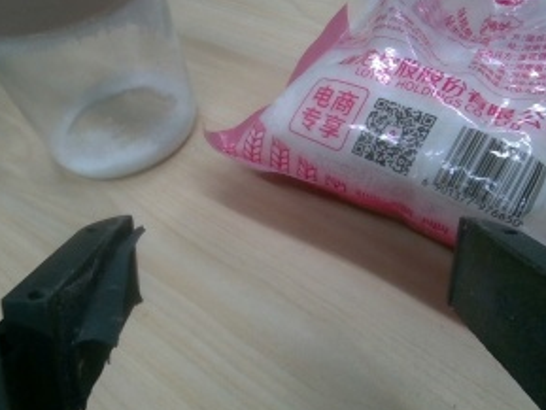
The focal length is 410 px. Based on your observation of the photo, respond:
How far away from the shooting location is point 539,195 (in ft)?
0.41

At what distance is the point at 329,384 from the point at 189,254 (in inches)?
2.88

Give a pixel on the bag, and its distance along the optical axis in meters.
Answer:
(458,102), 0.134 meters

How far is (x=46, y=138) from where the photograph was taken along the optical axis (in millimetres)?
183

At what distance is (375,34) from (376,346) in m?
0.12

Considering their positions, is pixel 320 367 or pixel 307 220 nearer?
pixel 320 367

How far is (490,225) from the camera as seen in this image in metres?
0.09

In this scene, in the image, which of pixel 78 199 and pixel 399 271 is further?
pixel 78 199

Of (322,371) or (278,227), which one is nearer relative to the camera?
(322,371)

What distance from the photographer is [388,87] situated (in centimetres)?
14.5

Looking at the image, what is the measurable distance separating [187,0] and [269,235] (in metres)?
0.22

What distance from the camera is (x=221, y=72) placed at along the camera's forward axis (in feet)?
0.79

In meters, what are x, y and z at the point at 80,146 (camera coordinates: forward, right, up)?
(0.183, -0.088, 0.027)

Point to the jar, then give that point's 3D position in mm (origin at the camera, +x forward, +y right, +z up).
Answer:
(99, 85), at (163, -71, 48)

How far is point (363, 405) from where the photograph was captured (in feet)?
0.42

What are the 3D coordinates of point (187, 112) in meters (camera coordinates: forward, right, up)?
(0.205, -0.043, 0.046)

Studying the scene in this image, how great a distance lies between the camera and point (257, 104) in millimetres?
221

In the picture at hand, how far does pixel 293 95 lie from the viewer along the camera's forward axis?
0.17m

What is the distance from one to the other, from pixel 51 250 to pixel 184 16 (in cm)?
19.3
